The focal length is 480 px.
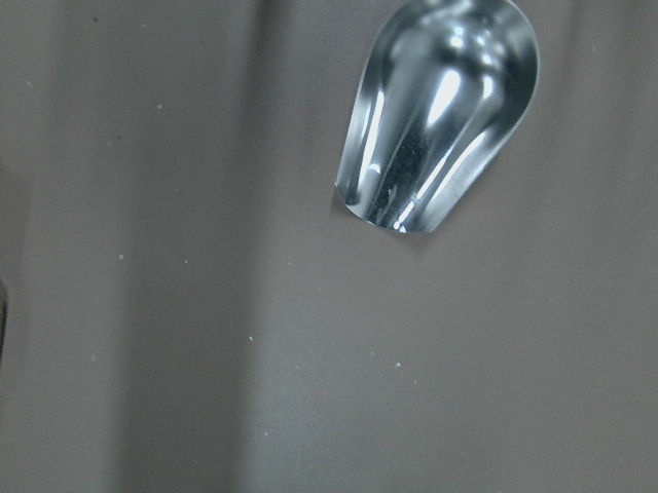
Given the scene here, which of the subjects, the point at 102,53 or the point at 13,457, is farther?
the point at 13,457

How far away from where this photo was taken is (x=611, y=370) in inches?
13.00

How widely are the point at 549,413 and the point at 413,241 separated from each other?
155 millimetres

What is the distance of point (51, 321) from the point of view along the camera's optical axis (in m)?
0.32

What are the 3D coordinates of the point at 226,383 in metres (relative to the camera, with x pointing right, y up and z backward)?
(-0.072, -0.096, -0.329)

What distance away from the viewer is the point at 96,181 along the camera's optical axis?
0.31 m

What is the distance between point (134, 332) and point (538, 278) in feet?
0.91

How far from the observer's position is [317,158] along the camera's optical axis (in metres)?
0.32

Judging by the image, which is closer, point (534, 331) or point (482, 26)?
point (482, 26)

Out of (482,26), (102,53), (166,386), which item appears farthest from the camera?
(166,386)

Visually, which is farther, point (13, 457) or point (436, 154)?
point (13, 457)

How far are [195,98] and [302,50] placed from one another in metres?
0.08

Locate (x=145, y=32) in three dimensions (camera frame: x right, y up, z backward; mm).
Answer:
(-119, 137, -305)

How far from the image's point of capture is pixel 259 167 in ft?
1.03

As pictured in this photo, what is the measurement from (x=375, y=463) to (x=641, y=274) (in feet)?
0.74

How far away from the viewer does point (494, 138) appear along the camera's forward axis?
0.926ft

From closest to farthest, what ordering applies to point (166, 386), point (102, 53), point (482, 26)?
point (482, 26)
point (102, 53)
point (166, 386)

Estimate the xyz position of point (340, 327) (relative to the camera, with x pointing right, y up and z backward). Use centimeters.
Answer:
(0.7, -5.6, -32.6)

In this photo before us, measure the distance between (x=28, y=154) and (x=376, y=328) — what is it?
0.26 meters

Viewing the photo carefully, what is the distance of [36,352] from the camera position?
1.068 ft

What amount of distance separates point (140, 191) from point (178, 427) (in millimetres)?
166

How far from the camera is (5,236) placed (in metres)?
0.32

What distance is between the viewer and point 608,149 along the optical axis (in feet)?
1.03
